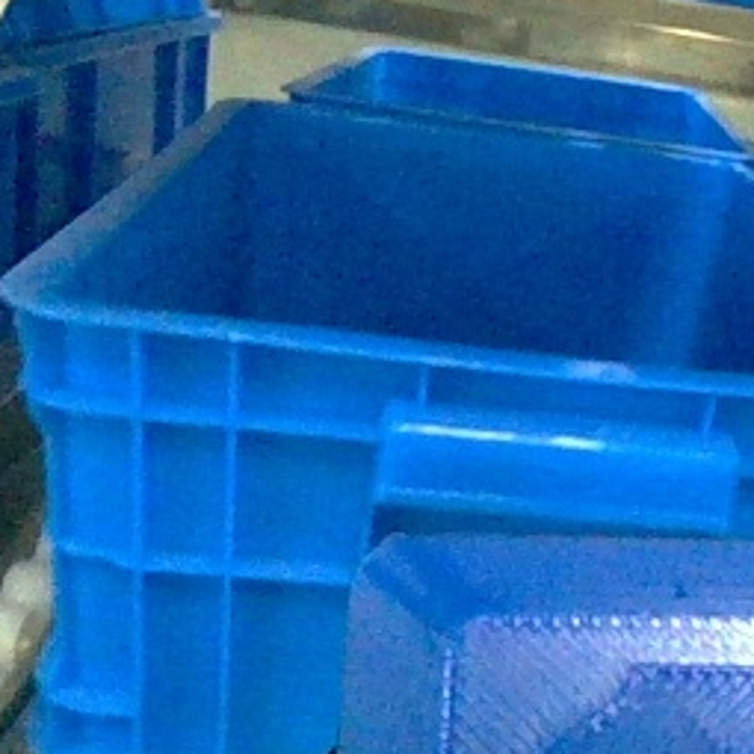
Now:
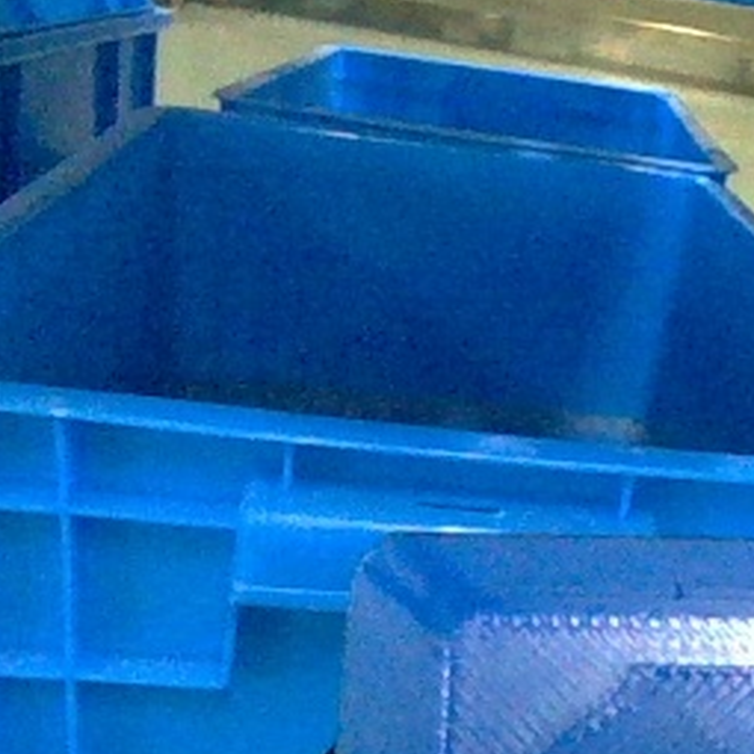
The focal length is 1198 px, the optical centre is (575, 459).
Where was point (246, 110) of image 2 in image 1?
[313, 102]
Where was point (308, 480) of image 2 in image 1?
[438, 400]
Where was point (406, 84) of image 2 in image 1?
[445, 83]
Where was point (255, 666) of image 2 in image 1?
hidden
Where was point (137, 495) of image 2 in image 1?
[295, 410]
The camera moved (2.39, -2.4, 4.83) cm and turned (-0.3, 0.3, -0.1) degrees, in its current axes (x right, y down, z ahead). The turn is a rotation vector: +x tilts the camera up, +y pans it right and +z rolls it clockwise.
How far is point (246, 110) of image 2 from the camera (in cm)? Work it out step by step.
Same point in image 1: (313, 102)
Lens distortion: small
Without the rotation = (313, 102) rotated by (0.3, -0.3, 0.1) degrees = (307, 94)
Disparity in x = 307 - 246 = 61 px
Pixels from centre = 307 - 575 = -268 px
Depth = (focal length * move right - pixels from centre * move ahead) / disparity = (1198 * 2.39 - (-268) * 4.83) / 61 = (2863.22 - (-1294.44)) / 61 = 4157.66 / 61 = 68.2 cm
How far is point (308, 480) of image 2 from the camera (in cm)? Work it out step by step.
Same point in image 1: (438, 400)
Lens distortion: small
Without the rotation = (438, 400) rotated by (0.3, -0.3, 0.1) degrees = (432, 393)
Disparity in x = 432 - 308 = 124 px
Pixels from centre = 432 - 575 = -143 px
Depth = (focal length * move right - pixels from centre * move ahead) / disparity = (1198 * 2.39 - (-143) * 4.83) / 124 = (2863.22 - (-690.69)) / 124 = 3553.91 / 124 = 28.7 cm
